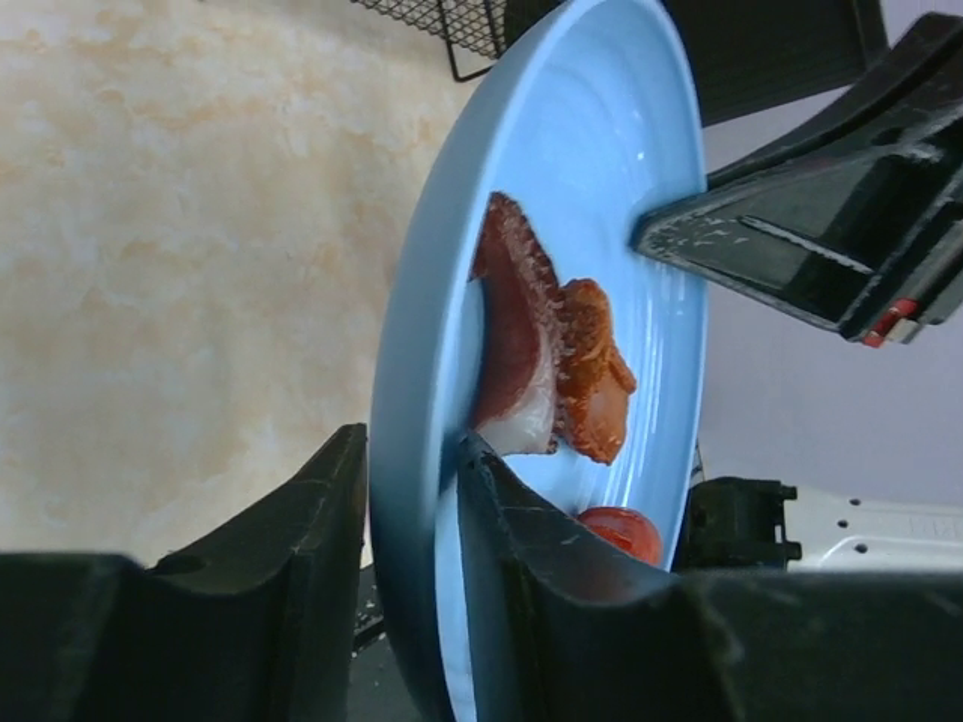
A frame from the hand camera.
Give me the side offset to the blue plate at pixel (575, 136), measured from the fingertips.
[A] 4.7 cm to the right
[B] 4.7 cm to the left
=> A
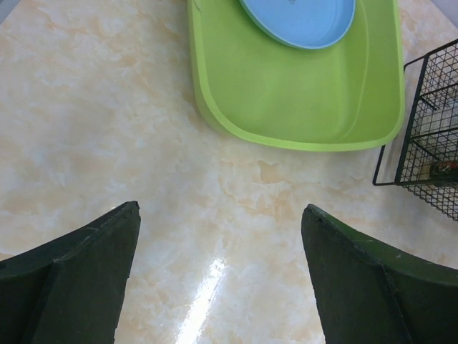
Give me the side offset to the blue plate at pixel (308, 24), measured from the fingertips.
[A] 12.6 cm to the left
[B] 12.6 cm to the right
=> B
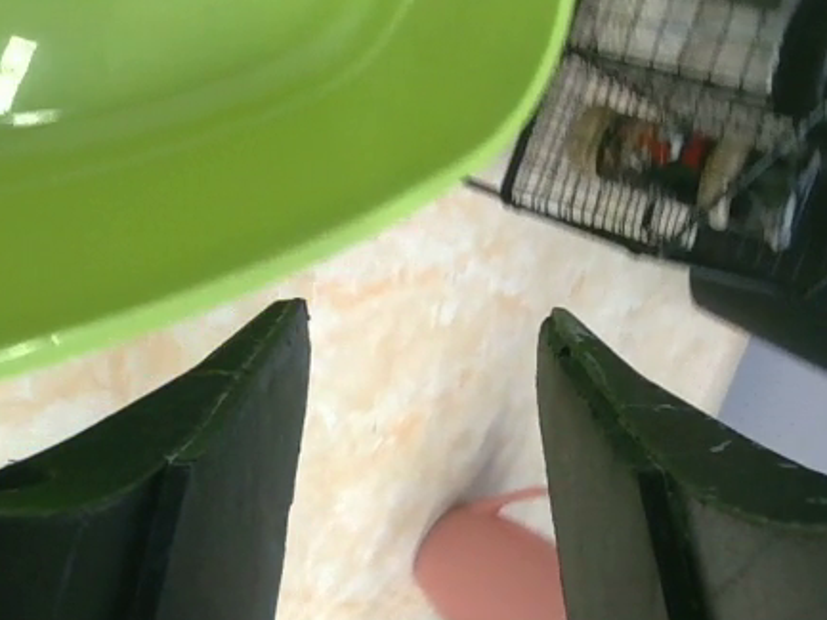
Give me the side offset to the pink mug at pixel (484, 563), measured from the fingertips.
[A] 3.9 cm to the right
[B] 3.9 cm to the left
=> A
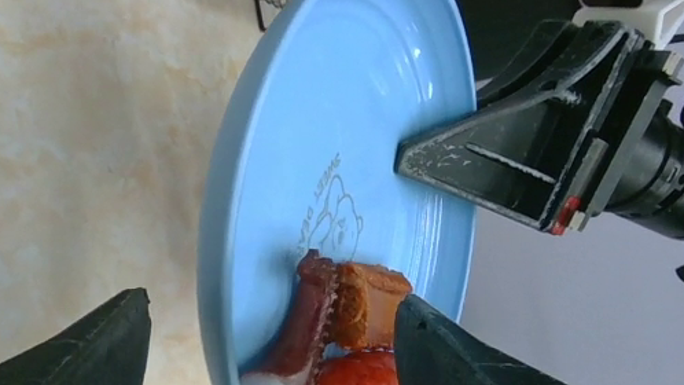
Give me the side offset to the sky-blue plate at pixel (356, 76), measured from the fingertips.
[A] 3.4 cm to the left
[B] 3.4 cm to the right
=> B
